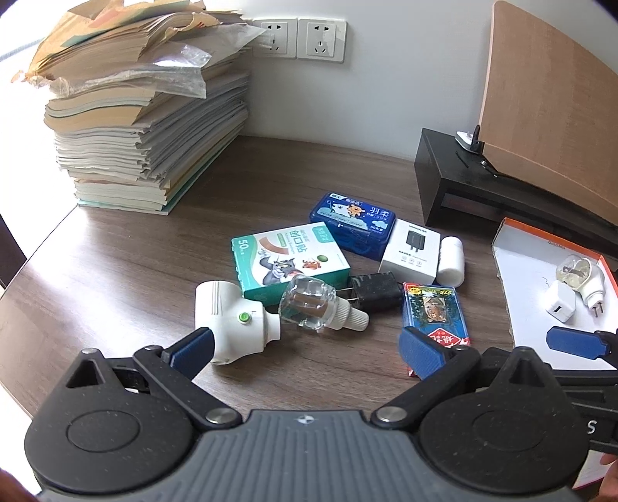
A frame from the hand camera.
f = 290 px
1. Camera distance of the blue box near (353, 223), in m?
0.302 metres
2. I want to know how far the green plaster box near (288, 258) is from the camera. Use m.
0.263 metres
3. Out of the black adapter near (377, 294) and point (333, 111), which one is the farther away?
point (333, 111)
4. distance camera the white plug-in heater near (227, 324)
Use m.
0.197 metres
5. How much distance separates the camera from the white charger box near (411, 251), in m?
0.286 metres
